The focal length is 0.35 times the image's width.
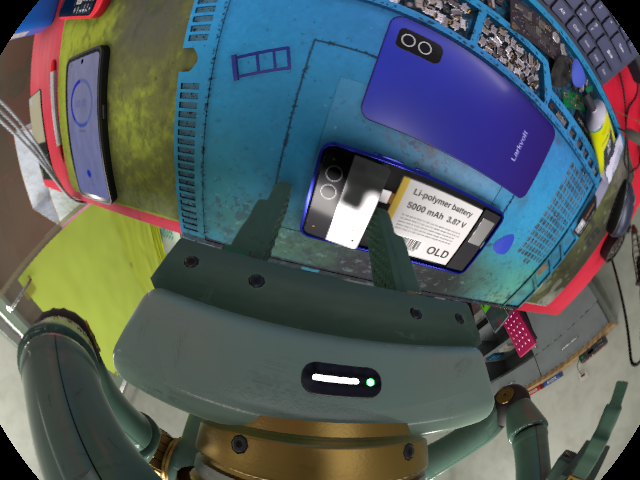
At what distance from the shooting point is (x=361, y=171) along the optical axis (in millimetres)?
134

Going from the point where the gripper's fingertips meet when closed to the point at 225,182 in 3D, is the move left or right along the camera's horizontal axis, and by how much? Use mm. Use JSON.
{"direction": "left", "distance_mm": 79}

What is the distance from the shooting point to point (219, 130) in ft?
0.425

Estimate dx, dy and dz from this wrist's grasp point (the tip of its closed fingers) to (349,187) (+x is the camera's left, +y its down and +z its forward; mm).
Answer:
(-12, -12, -9)

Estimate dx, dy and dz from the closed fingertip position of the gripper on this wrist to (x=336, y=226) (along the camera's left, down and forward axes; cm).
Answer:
(-0.4, 1.3, 1.0)

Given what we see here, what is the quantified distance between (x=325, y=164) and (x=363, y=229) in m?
0.053

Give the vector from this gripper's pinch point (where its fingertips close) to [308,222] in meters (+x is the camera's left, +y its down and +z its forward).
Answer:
(0.016, 0.010, 0.014)

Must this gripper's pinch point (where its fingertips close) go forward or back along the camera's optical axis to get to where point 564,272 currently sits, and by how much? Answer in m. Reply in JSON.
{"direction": "forward", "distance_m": 0.040}

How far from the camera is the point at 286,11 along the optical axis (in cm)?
8.0

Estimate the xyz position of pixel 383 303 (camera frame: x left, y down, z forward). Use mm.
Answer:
(-20, 20, 65)

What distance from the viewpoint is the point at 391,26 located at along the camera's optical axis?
8.2cm

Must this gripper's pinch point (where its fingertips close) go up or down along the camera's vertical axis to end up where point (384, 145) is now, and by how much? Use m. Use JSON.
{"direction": "up", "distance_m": 0.039}

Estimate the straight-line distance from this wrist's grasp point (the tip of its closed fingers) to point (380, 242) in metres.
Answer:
0.045

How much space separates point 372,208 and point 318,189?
0.127ft

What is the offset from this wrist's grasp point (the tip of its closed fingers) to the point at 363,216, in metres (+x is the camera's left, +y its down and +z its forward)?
(-0.023, 0.006, 0.001)

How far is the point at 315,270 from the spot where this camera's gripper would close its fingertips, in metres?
0.072

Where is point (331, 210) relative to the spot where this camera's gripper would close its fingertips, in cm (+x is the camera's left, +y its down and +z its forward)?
(0.0, 0.2, 0.4)

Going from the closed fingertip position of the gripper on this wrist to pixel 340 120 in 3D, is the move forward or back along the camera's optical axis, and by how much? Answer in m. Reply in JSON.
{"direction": "back", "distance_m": 0.027}

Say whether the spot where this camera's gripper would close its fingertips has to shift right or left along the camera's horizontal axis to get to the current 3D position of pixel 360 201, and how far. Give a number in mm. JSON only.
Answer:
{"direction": "right", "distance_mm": 20}

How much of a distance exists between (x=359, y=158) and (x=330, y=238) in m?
0.065
